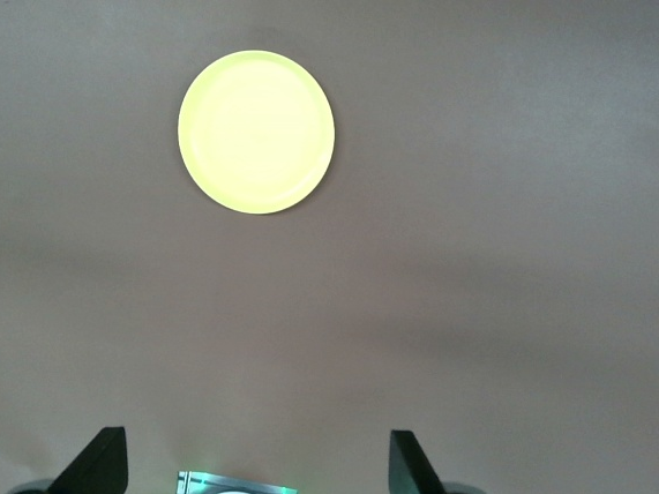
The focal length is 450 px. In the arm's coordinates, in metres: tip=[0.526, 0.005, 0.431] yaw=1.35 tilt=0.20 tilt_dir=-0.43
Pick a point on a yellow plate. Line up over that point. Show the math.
Yellow plate: pixel (256, 132)
Where the gripper would land: (294, 222)
Gap right in the image ≈ -0.046 m
Gap up in the image ≈ 0.112 m
Image right, in the arm's axes = (cos(yaw), sin(yaw)) = (cos(1.35), sin(1.35)) = (0.219, 0.976)
Image up, in the arm's axes = (-sin(yaw), cos(yaw)) = (-0.976, 0.219)
Move = gap right × image right + gap up × image up = -0.046 × (0.219, 0.976) + 0.112 × (-0.976, 0.219) = (-0.119, -0.020) m
Target = tip + move = (0.526, 0.005) + (-0.119, -0.020) = (0.407, -0.015) m
Length of the move = √((-0.119)² + (-0.020)²) = 0.121 m
Lined up before moving (within 0.02 m)? 0.121 ≥ 0.02, so no
